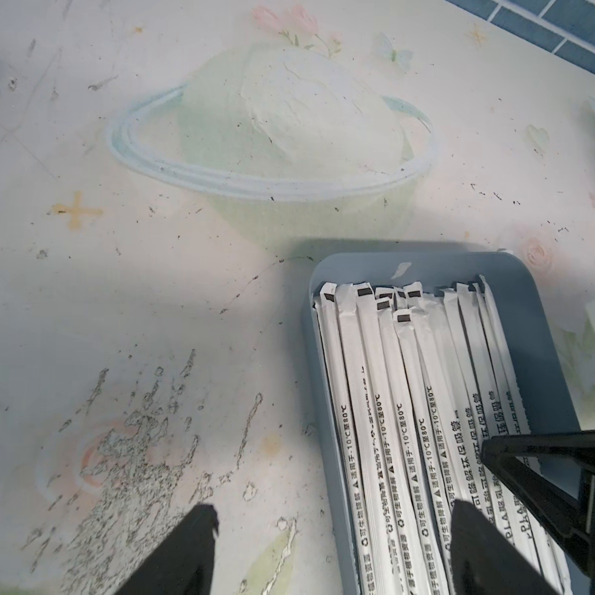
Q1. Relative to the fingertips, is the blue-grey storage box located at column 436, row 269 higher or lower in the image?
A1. The blue-grey storage box located at column 436, row 269 is higher in the image.

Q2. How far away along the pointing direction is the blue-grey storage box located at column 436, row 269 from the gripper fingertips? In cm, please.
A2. About 17.2 centimeters along the axis.

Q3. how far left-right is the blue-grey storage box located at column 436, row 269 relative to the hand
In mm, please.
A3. 78 millimeters right, approximately.

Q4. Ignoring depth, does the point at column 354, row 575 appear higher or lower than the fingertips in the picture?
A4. The point at column 354, row 575 is lower in the picture.

